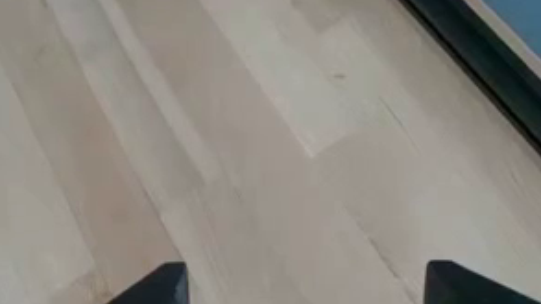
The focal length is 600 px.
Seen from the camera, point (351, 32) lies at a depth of 15.0 inches.
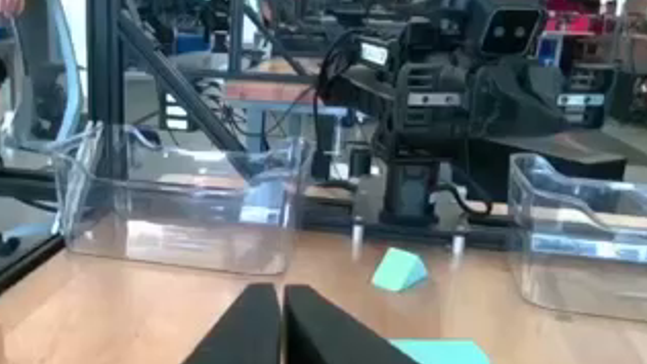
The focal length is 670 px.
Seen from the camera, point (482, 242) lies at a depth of 30.4 inches.
